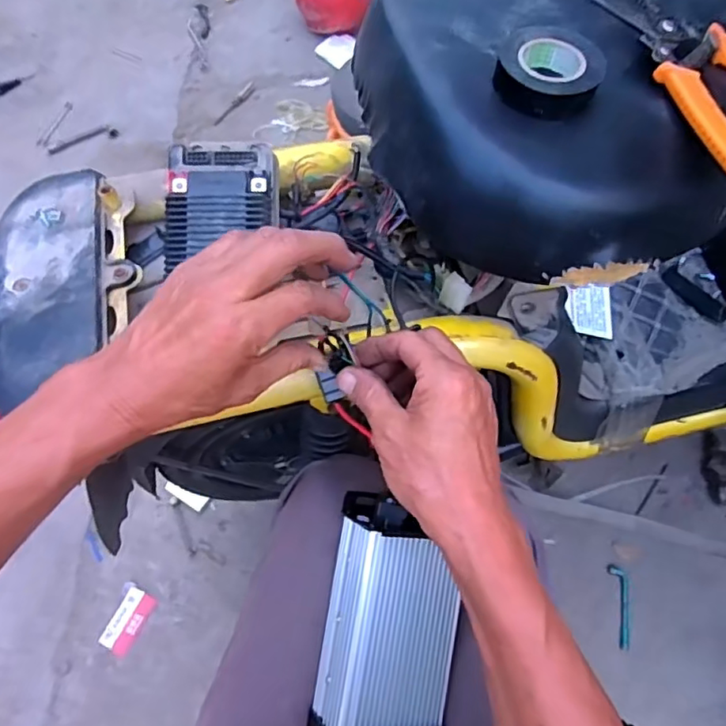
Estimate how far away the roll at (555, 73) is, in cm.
34.0
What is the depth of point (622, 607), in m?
0.86
